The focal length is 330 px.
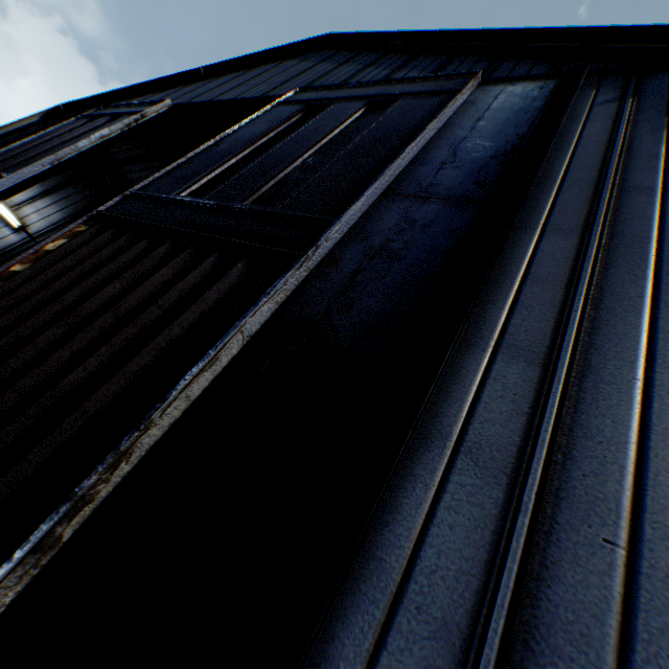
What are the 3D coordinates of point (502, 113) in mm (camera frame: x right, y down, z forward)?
(2774, -3656, 5531)

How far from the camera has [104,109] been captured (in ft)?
44.5

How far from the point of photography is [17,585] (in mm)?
2078

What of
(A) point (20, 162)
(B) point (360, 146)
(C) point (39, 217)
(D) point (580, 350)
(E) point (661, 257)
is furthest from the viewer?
(C) point (39, 217)

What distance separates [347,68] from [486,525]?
12.4 meters

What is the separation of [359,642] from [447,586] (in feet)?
1.70

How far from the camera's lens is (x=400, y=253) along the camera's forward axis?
360 cm

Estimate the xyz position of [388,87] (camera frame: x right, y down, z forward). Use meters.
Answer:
(1.18, -5.43, 7.35)

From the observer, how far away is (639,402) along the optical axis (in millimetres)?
2129

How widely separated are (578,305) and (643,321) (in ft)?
1.36

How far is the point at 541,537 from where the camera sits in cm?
178

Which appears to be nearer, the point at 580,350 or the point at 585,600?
the point at 585,600

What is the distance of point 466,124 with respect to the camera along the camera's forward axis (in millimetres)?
5516

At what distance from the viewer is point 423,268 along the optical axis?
11.1 ft

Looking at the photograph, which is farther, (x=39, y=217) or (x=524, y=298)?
(x=39, y=217)

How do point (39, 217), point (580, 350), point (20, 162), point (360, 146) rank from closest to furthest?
1. point (580, 350)
2. point (360, 146)
3. point (20, 162)
4. point (39, 217)

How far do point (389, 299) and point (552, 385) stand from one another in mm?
1475

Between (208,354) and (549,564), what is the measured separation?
266cm

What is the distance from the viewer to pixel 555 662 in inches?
58.3

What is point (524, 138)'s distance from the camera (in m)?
4.79

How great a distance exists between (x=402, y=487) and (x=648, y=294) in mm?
2492

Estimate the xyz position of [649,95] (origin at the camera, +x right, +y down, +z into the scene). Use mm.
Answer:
(4645, -3520, 4930)

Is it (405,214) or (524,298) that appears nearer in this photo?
(524,298)
